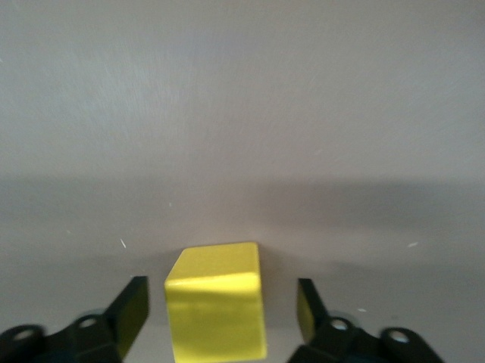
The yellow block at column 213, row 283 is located 0.024m from the end effector's fingertips.
